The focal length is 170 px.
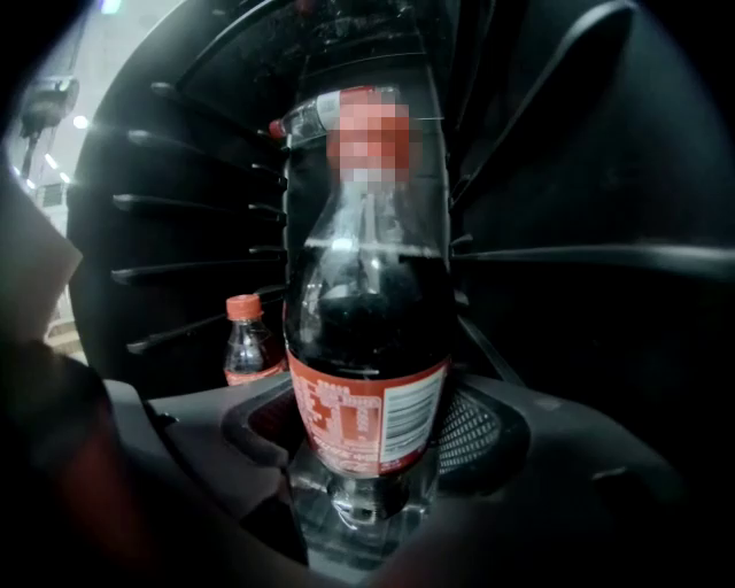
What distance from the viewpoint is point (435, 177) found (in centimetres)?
22.4

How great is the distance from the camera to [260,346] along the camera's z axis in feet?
0.423

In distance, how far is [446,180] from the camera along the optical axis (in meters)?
0.223

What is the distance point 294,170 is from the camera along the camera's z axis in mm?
261

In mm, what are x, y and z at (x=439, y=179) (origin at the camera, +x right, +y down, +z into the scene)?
(104, -163, 225)

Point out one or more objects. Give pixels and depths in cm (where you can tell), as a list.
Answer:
- smaller red-capped bottle (249, 345): 12.4 cm
- soda bottle (364, 345)

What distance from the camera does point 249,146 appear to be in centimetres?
18.6

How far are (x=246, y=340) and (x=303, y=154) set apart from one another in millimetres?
310

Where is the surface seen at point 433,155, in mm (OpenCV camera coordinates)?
(97, -203, 217)

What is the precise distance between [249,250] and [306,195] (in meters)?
0.133

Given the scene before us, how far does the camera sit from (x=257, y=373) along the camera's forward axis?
11.7 cm

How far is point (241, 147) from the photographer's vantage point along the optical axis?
0.567ft

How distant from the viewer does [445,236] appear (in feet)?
0.791
